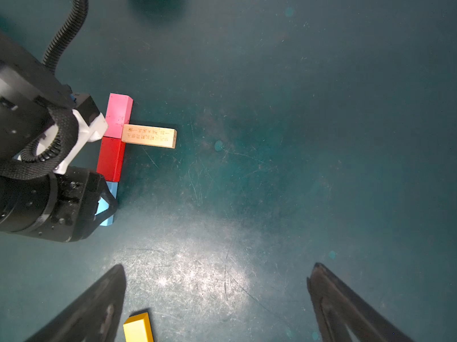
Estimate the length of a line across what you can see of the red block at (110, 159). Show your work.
Physical size ≈ 3.5 cm
Endpoints: (98, 157), (122, 161)
Apparent size = √((122 − 98)² + (161 − 157)²) = 24 px
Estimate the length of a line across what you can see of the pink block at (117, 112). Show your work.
Physical size ≈ 6.2 cm
Endpoints: (113, 138), (121, 95)
Apparent size = √((121 − 113)² + (138 − 95)²) = 44 px
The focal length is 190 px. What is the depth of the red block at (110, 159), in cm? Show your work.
Distance from the camera = focal length × physical size ÷ apparent size = 190 × 3.5 ÷ 24 = 27.7 cm
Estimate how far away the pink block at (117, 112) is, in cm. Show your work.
Distance from the camera = focal length × physical size ÷ apparent size = 190 × 6.2 ÷ 44 = 26.8 cm
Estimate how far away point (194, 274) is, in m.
0.275
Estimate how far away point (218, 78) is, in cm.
29.7
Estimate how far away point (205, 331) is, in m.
0.269
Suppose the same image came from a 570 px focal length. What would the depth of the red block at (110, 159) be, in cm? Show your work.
Distance from the camera = focal length × physical size ÷ apparent size = 570 × 3.5 ÷ 24 = 83.1 cm
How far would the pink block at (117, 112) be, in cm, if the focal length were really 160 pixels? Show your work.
Distance from the camera = focal length × physical size ÷ apparent size = 160 × 6.2 ÷ 44 = 22.5 cm
